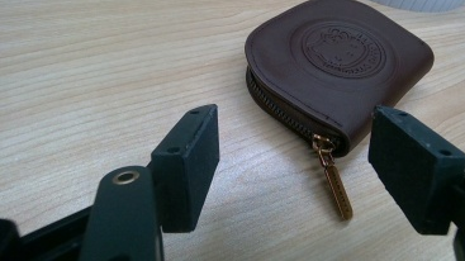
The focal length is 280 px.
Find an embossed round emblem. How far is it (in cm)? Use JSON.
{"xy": [343, 51], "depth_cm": 15.8}
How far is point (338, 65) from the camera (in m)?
0.15
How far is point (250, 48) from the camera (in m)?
0.15
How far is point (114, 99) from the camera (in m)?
0.15
